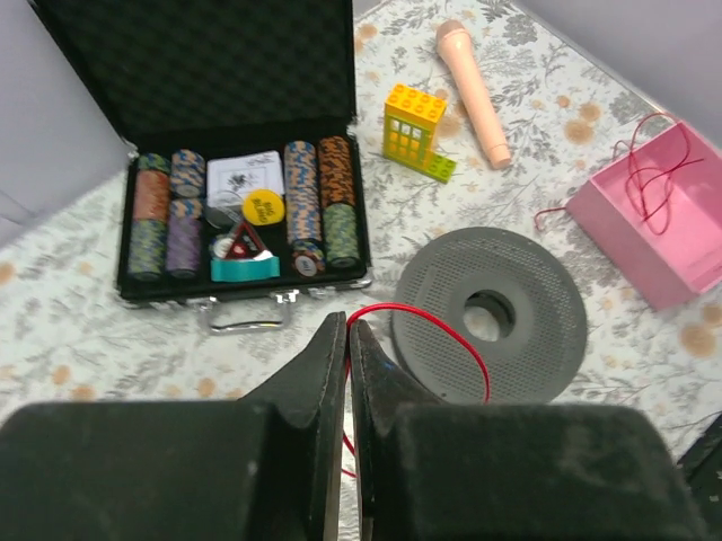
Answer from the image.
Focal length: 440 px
measured depth of the spot at column 249, row 324 ... 51.6 centimetres
the spot at column 174, row 253 vs the spot at column 504, row 384 closest ... The spot at column 504, row 384
the pink box seen at column 615, row 237 depth estimate ... 51.2 centimetres
the grey spool seen at column 529, row 337 depth (from camera) ... 44.6 centimetres
the spot at column 544, row 267 range from camera ... 47.1 centimetres
depth to the spot at column 500, row 257 ... 47.4 centimetres
distance from camera to the spot at column 601, row 284 ... 53.1 centimetres
the pink box seen at column 615, row 237 → the spot at column 504, row 384 length ... 23.3 centimetres
